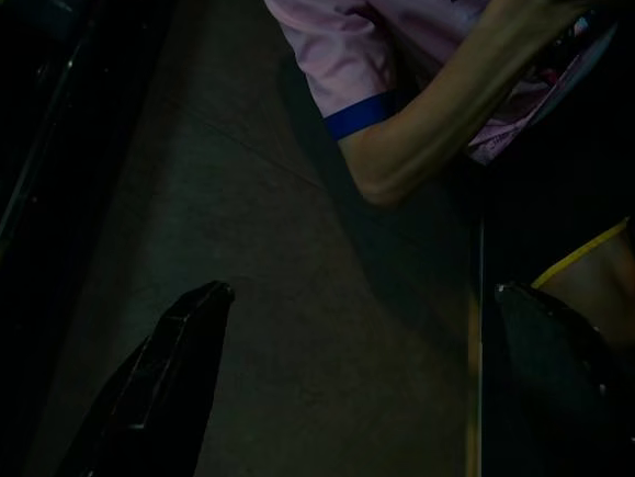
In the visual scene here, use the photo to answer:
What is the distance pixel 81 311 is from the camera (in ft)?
1.29

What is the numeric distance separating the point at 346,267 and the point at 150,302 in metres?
0.28

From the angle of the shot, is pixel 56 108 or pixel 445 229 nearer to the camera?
pixel 56 108

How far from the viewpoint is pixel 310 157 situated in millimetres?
630

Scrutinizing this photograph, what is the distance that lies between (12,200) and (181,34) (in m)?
0.29

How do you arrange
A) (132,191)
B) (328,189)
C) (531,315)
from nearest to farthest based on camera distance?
1. (531,315)
2. (132,191)
3. (328,189)

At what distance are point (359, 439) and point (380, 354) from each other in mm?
120

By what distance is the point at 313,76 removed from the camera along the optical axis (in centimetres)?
43.8

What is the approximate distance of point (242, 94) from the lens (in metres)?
0.57

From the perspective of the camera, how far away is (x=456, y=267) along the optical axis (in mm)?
828

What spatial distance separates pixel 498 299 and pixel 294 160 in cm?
51.7

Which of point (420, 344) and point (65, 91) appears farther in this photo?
point (420, 344)

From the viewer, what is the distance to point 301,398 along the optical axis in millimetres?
535

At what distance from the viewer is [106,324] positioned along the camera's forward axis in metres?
0.40

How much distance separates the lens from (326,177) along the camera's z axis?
0.64m

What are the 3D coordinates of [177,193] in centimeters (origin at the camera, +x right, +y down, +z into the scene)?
(-15.0, -4.8, 48.0)

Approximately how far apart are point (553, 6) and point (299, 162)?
0.38 meters

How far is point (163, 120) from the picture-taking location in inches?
19.32

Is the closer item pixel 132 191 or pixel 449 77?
pixel 449 77

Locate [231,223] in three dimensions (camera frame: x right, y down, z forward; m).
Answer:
(-0.099, -0.018, 0.520)

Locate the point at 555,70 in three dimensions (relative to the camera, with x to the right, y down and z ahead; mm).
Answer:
(285, -201, 523)

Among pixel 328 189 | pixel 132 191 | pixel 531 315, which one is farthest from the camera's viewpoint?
pixel 328 189

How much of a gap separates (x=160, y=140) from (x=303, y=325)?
0.895ft
